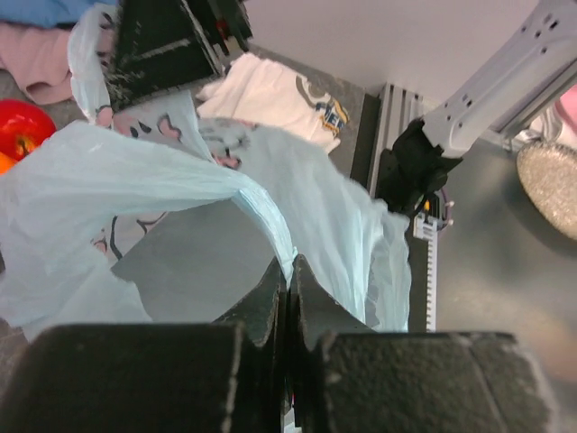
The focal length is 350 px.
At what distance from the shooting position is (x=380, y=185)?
58.9 centimetres

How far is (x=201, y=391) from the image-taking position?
0.03 meters

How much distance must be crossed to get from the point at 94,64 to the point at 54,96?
0.40m

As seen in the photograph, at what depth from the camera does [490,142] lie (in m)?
0.77

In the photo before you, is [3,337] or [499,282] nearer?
[3,337]

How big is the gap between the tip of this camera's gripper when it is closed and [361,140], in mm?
560

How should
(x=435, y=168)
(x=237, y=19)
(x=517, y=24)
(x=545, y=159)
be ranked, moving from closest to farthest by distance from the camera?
(x=237, y=19) < (x=435, y=168) < (x=517, y=24) < (x=545, y=159)

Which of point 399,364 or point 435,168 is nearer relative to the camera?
point 399,364

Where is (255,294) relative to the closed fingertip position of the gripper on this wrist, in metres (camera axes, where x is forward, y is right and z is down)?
(-0.048, -0.009, 0.003)

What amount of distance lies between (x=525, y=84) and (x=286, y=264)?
1.300ft

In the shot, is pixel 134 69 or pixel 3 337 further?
pixel 3 337

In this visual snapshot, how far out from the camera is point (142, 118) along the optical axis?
0.722 feet

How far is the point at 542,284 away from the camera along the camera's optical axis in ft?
1.96

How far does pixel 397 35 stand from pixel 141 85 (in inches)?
24.51

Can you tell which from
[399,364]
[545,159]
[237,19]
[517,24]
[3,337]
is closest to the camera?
[399,364]

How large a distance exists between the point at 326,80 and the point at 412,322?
1.635 ft

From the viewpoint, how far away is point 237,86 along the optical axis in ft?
1.91

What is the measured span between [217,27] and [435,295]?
47.2 centimetres

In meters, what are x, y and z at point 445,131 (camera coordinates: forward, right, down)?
(0.452, 0.196, -0.111)

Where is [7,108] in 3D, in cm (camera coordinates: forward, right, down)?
(39.3, -32.2, -12.2)

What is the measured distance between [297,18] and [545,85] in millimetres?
514

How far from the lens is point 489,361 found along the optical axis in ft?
0.10

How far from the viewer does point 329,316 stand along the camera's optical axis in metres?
0.09

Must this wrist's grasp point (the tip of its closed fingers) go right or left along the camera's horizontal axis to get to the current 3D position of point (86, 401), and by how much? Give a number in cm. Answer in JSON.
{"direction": "left", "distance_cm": 1.6}

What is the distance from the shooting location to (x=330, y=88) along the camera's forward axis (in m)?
0.71

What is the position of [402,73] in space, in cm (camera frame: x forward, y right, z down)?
(74.9, 23.2, -30.7)

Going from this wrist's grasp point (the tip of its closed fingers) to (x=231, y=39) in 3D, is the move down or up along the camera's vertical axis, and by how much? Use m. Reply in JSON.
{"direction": "up", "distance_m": 0.123}
